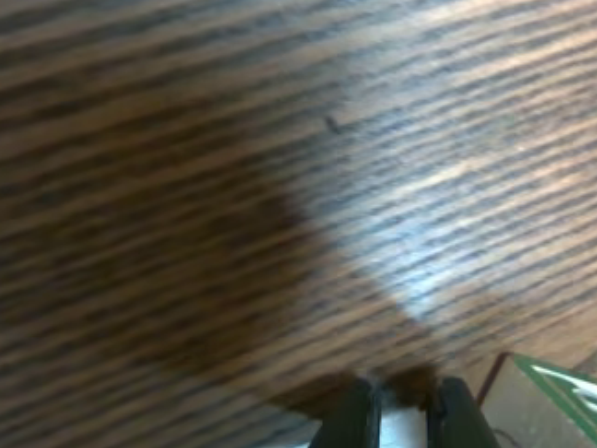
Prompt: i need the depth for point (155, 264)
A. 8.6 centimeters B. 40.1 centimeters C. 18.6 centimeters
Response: A. 8.6 centimeters

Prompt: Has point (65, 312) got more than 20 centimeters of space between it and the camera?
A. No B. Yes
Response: A. No

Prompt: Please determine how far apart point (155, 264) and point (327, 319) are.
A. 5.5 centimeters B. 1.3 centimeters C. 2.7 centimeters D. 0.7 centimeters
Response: C. 2.7 centimeters

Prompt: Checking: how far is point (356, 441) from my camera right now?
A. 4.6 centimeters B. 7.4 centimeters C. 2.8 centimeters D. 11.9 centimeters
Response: B. 7.4 centimeters

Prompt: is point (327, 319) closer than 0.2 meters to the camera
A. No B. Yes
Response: B. Yes

